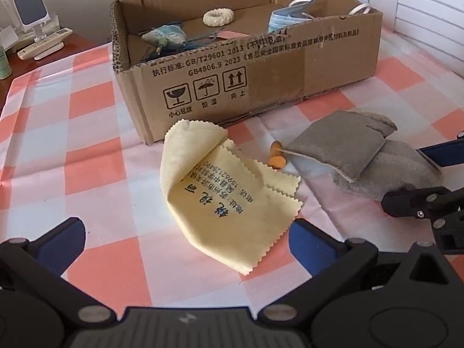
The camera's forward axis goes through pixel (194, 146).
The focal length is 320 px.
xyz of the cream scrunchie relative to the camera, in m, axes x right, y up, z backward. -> 0.044, 0.186, -0.428
